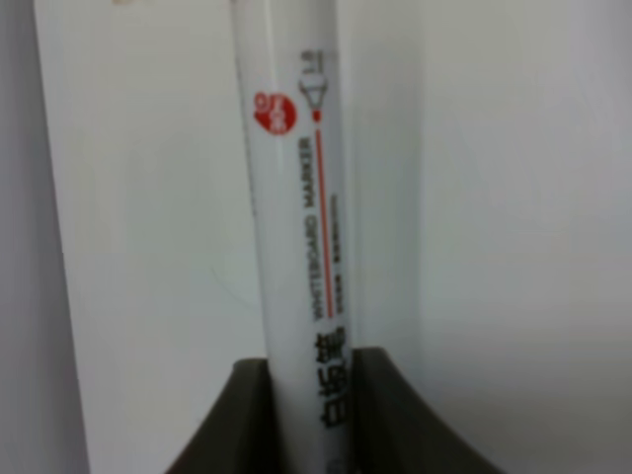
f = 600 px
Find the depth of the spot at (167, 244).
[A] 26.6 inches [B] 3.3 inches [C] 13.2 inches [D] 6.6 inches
D
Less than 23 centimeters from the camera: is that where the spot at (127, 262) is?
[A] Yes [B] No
A
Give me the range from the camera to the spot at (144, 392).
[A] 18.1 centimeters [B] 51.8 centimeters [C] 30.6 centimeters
A
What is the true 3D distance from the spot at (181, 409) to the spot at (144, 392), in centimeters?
1.4 centimeters
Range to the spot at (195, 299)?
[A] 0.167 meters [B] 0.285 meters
A
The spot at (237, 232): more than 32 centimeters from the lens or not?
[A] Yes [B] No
B
